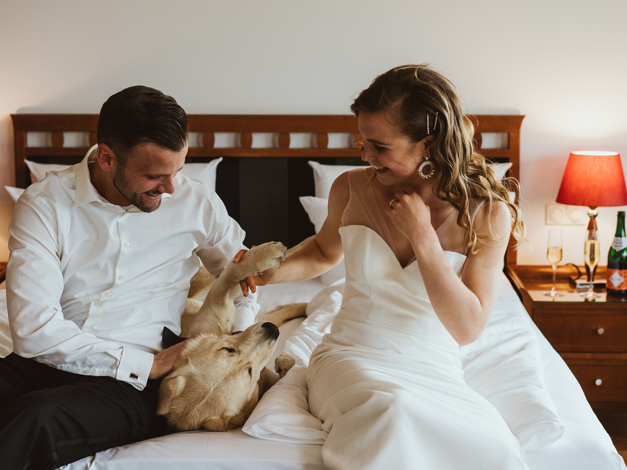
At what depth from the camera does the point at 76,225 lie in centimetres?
149

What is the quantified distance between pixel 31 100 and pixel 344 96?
1790 millimetres

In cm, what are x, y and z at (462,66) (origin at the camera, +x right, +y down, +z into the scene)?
(83, -94, 298)

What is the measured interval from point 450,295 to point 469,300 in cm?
6

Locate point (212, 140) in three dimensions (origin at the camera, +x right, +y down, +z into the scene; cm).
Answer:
(-57, -54, 302)

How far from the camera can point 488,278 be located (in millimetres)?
1383

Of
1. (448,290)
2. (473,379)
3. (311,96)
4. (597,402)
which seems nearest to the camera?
(448,290)

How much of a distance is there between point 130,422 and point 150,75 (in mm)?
2230

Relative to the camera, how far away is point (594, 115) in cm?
299

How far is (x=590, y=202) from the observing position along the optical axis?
108 inches

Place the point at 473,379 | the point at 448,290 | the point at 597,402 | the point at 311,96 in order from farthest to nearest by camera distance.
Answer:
the point at 311,96, the point at 597,402, the point at 473,379, the point at 448,290

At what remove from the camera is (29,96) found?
3013mm

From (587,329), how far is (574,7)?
67.8 inches

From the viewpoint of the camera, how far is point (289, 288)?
2.62 metres

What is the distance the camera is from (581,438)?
1.31 m

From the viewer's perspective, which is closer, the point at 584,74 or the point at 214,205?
the point at 214,205

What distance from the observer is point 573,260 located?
310 centimetres

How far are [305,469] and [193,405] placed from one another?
1.09 feet

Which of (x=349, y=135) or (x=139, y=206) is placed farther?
(x=349, y=135)

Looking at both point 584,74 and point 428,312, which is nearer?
point 428,312

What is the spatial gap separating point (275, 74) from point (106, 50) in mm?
958

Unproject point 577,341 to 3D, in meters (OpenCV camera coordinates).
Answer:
(1.28, 0.52, 2.59)

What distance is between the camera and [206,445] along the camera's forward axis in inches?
48.4
